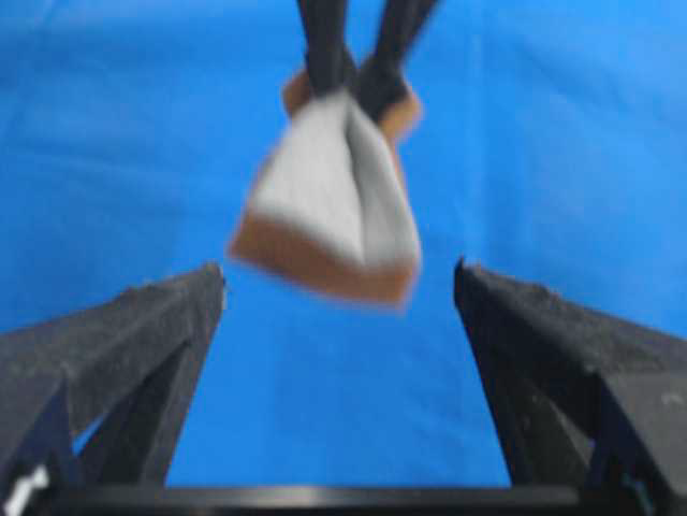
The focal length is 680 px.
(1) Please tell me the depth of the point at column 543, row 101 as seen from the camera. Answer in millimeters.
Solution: 426 millimeters
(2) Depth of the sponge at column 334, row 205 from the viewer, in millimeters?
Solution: 173 millimeters
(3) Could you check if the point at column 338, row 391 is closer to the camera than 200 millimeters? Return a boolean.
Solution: False
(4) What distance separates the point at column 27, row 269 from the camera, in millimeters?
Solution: 335 millimeters
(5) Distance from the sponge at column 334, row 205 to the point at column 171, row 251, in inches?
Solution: 7.6 inches
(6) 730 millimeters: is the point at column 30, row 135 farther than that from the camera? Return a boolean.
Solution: False
